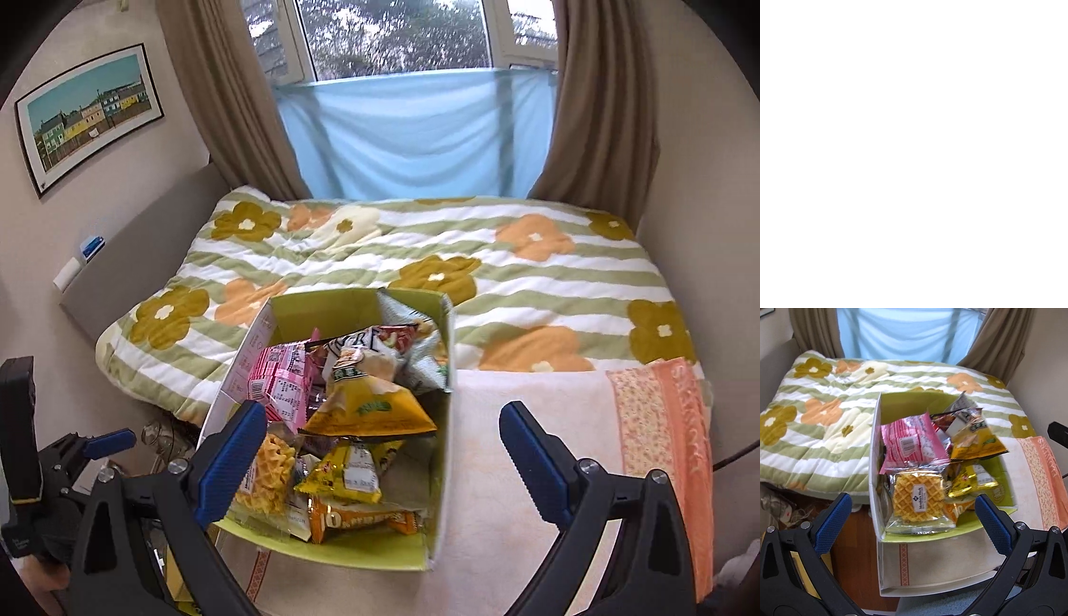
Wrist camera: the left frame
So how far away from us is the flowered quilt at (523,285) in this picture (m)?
0.753

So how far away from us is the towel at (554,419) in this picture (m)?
0.329

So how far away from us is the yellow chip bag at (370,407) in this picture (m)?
0.220

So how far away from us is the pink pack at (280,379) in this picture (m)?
0.279

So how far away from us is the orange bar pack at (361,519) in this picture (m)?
0.240

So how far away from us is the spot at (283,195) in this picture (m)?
1.454

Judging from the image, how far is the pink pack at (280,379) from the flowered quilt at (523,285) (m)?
0.711

